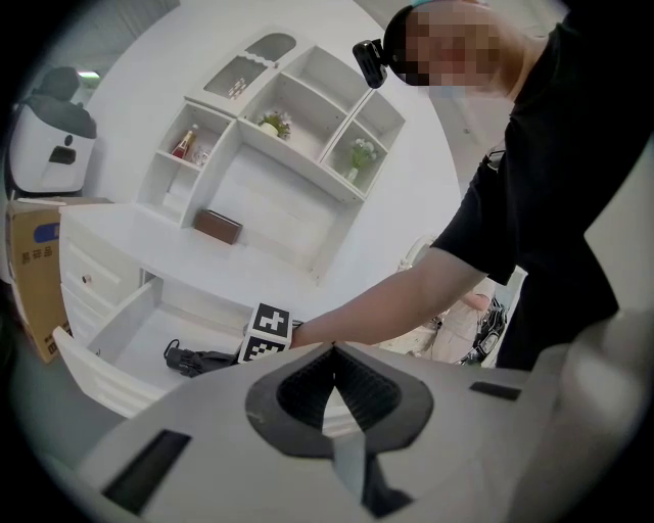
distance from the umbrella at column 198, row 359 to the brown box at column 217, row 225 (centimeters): 62
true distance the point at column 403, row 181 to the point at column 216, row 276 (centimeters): 136
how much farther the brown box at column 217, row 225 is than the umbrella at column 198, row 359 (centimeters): 43
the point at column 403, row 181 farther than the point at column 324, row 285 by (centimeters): 27
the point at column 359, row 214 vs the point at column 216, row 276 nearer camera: point at column 216, row 276
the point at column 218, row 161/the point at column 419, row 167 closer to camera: point at column 218, row 161
